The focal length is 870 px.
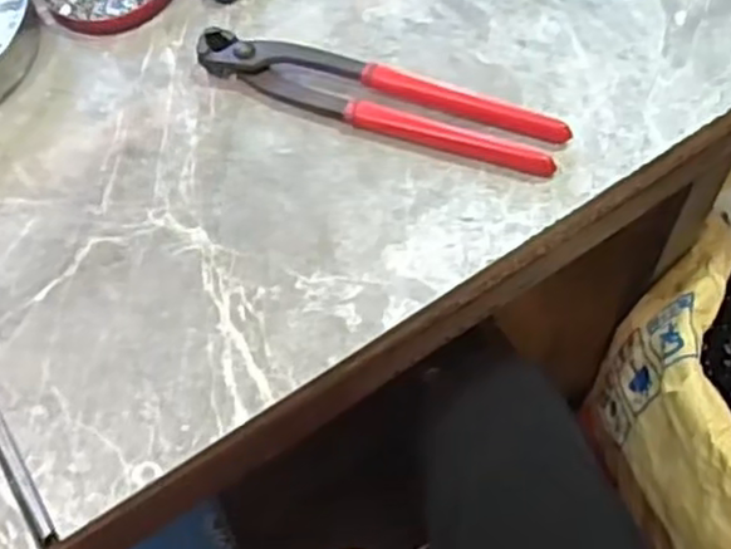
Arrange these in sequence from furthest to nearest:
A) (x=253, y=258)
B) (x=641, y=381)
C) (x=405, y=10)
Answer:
(x=641, y=381)
(x=405, y=10)
(x=253, y=258)

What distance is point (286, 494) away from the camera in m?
1.133

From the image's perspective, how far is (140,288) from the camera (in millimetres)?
428

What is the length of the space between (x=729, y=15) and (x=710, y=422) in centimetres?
24.9

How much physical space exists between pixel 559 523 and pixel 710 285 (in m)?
0.218

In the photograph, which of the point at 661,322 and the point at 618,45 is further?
the point at 661,322

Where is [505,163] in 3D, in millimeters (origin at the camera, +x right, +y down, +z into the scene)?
(71, -56, 437)

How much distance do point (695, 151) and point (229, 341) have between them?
0.259 m

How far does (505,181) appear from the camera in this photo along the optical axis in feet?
1.427

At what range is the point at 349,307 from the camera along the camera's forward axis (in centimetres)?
41.2

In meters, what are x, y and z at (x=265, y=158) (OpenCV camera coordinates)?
(-0.052, -0.060, 0.454)

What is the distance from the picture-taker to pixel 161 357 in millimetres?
409

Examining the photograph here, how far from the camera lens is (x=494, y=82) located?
0.462 metres

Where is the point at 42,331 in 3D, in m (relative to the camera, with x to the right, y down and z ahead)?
(-0.154, 0.027, 0.423)

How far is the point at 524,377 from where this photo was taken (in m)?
0.506

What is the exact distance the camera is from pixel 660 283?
2.046ft

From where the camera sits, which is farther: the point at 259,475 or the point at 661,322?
the point at 259,475

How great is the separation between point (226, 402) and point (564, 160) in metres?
0.203

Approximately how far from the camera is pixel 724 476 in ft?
1.775

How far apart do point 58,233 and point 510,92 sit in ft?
0.798

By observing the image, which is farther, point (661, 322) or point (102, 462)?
point (661, 322)

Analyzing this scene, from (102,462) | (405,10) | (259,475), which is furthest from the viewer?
(259,475)

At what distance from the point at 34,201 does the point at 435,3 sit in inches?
9.55
